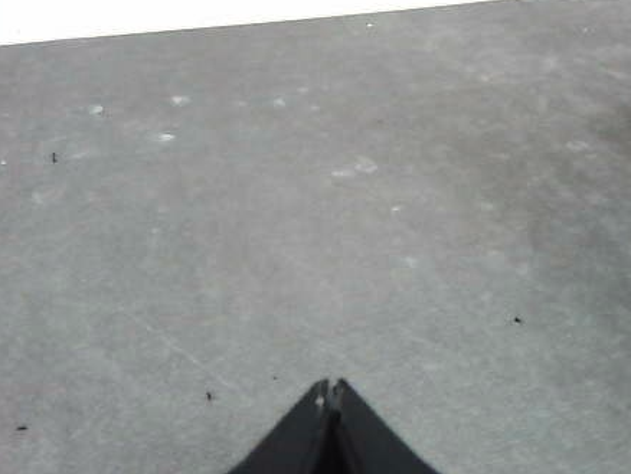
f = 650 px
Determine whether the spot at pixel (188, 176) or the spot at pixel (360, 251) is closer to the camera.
spot at pixel (360, 251)
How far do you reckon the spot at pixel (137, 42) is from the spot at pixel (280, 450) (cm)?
63.9
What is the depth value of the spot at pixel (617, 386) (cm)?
27.1
